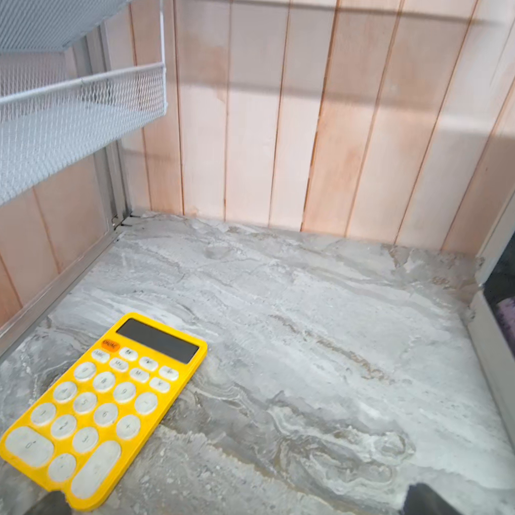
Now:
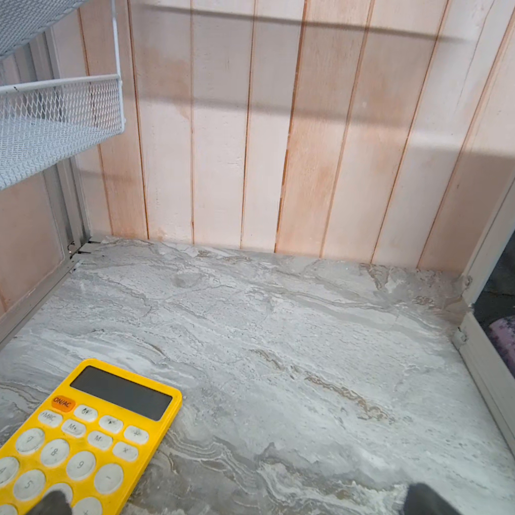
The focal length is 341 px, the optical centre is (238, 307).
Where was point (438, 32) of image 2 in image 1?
[472, 15]
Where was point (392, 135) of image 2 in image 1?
[420, 119]
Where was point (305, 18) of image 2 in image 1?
[338, 4]
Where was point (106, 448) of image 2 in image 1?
[144, 381]
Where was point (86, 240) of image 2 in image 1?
[128, 214]
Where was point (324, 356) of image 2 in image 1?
[337, 324]
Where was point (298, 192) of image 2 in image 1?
[324, 173]
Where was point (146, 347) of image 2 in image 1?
[178, 307]
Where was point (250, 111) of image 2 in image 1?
[282, 94]
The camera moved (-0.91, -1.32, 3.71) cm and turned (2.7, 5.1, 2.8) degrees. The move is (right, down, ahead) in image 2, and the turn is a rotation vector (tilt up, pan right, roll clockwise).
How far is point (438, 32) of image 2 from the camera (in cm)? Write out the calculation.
In image 1: (472, 15)
Lens distortion: small, but non-square pixels can throw off triangulation
Depth by eye ≈ 33.3 cm
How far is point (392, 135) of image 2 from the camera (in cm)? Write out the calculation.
In image 1: (420, 119)
Lens distortion: small, but non-square pixels can throw off triangulation
Depth by eye ≈ 38.8 cm
